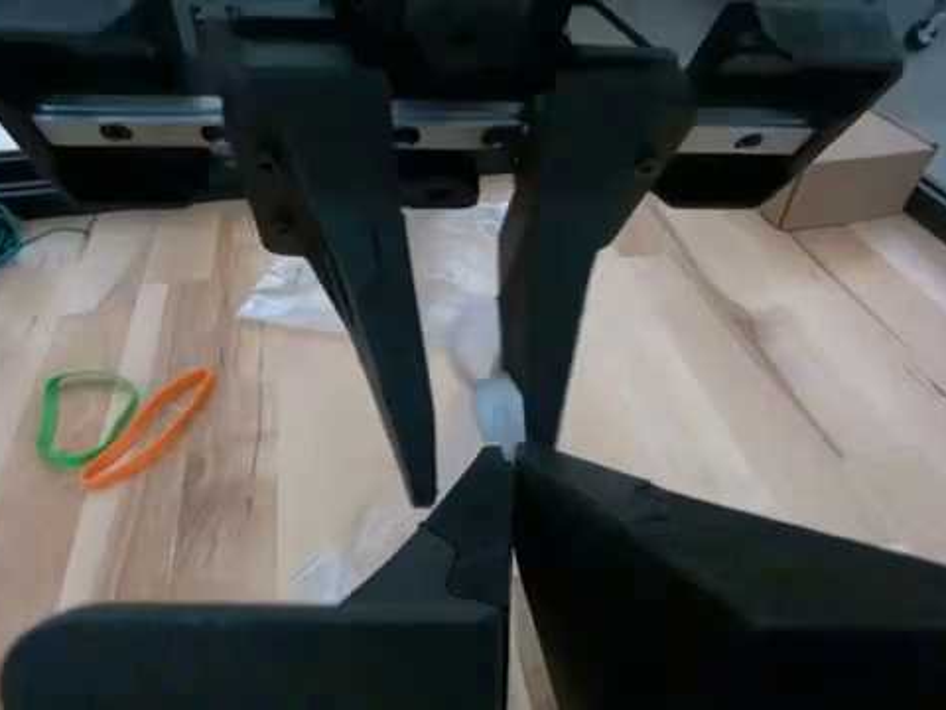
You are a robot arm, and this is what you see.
How far off are the gripper fingertips from the small cardboard box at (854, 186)? Use a full sentence.

The small cardboard box is located 443 mm from the end effector's fingertips.

